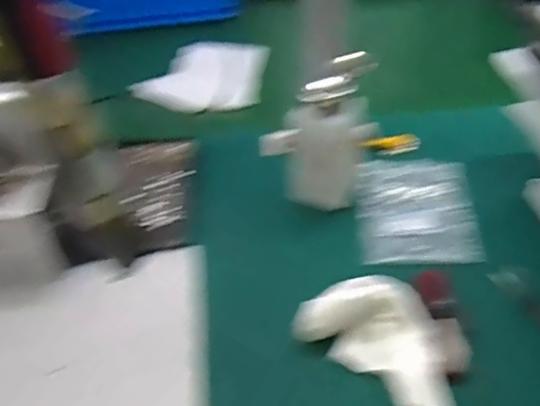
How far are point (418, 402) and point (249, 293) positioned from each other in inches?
6.86

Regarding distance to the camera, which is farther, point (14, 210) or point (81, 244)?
point (81, 244)

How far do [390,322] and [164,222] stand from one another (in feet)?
0.74

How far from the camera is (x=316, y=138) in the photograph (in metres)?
0.50

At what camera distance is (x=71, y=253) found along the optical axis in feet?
1.66

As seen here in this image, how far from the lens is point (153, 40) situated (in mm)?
846

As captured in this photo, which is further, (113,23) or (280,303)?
(113,23)

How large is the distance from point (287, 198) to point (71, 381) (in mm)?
220

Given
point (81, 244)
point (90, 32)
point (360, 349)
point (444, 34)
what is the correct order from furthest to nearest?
point (444, 34), point (90, 32), point (81, 244), point (360, 349)

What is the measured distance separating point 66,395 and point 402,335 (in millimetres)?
246

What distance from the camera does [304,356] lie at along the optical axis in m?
0.43

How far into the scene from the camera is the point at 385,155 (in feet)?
1.92

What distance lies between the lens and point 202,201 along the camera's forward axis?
53.9 centimetres

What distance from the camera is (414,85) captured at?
31.57 inches

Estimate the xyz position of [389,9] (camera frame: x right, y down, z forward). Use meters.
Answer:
(0.167, -0.269, 0.761)

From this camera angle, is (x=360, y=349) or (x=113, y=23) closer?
(x=360, y=349)

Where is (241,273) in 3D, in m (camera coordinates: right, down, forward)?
(-0.023, 0.061, 0.508)

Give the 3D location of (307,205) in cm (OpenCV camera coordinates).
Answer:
(3.6, 0.2, 52.7)

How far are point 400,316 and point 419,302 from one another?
0.059 ft

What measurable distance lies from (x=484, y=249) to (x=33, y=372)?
0.37 m

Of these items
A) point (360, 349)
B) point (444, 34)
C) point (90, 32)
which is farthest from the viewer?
point (444, 34)

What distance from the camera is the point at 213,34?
0.93 m

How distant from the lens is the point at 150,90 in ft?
2.39
